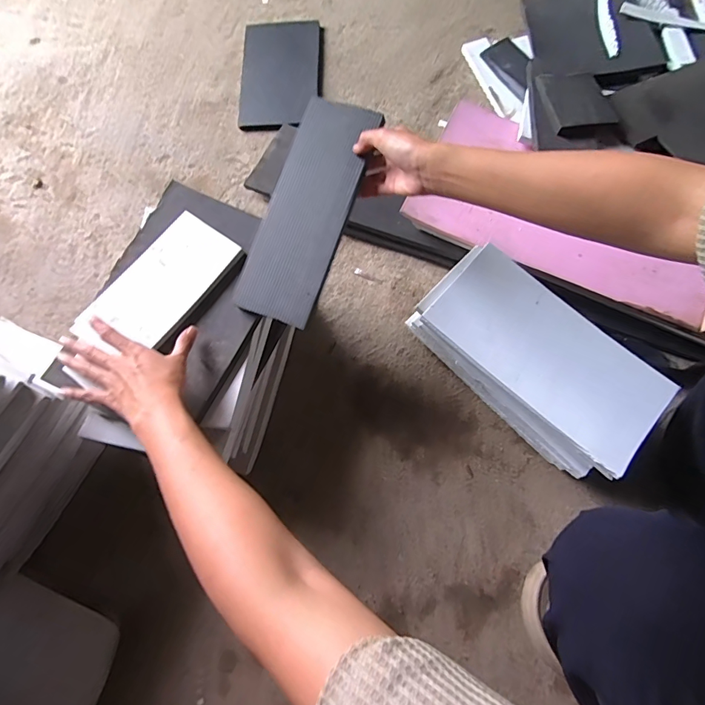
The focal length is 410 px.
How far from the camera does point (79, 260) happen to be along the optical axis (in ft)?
2.326

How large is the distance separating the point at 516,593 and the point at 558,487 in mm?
147

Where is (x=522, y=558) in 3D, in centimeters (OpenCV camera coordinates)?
(22.3, 26.8, 54.0)

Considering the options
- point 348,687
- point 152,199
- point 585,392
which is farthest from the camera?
point 152,199

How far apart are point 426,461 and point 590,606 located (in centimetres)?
32.6

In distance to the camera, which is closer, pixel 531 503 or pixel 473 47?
pixel 531 503

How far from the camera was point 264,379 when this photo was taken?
1.920ft

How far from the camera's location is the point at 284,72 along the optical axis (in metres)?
0.815

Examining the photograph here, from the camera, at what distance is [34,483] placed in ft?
1.702

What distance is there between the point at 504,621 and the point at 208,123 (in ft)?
3.093

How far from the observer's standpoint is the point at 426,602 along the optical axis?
52.1cm

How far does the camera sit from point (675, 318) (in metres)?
0.578

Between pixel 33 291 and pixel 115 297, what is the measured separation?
13.29 inches

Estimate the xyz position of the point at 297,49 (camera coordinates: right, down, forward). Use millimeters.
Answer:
(-112, -609, 832)

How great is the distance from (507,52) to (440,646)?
98.8 cm

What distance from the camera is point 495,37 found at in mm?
827

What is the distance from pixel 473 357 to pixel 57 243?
727 millimetres

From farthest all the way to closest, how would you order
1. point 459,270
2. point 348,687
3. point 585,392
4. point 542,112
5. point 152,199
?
1. point 152,199
2. point 542,112
3. point 459,270
4. point 585,392
5. point 348,687

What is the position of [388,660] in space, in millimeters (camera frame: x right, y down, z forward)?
(16, 139, 186)

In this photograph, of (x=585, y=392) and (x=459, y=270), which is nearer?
(x=585, y=392)

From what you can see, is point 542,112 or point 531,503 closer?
point 531,503

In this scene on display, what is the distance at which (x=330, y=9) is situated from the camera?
0.886 m

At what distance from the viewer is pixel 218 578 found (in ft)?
0.793
